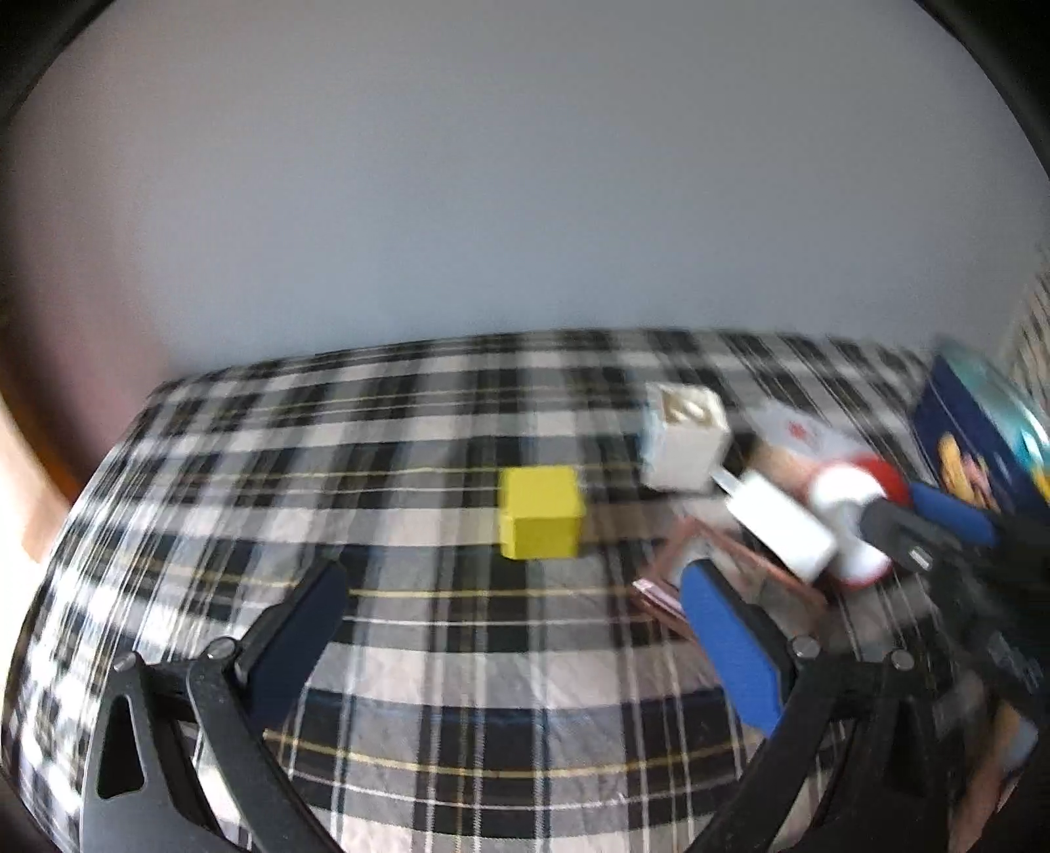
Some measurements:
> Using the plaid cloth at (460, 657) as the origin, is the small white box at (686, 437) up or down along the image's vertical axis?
up
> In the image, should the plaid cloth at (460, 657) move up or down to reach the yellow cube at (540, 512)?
up
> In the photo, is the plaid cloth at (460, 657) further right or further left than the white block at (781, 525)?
left
